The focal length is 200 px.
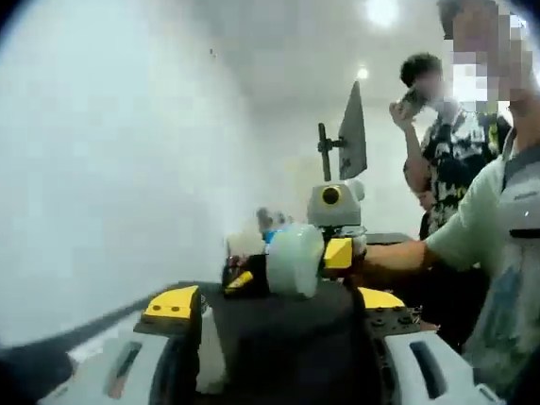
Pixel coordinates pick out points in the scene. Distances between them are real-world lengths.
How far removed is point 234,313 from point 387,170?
8.055 ft

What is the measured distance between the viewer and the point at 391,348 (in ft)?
0.14

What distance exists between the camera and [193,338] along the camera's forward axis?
0.07 m

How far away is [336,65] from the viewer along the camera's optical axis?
5.474ft

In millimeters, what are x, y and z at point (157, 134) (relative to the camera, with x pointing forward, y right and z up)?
(729, -485, 290)

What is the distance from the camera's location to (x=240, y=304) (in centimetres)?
55.6

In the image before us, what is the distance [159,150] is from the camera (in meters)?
0.75

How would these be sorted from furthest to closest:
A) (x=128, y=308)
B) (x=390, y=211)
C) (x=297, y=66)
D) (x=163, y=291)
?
(x=390, y=211) → (x=297, y=66) → (x=163, y=291) → (x=128, y=308)

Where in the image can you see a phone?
[411, 97]

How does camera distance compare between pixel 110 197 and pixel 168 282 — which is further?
pixel 168 282

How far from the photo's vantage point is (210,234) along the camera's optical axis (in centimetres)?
116.2

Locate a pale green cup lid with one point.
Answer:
[293, 258]

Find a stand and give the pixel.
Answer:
(355, 131)

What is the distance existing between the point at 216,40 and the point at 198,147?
1079 millimetres

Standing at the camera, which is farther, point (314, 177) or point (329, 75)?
point (314, 177)

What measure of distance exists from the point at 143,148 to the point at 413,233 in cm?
286.7

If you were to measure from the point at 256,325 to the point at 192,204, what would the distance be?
0.73m

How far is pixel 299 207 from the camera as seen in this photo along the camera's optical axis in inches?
93.46

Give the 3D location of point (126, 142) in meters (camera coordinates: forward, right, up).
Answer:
(0.559, -0.510, 0.214)

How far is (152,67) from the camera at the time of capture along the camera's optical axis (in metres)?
0.64
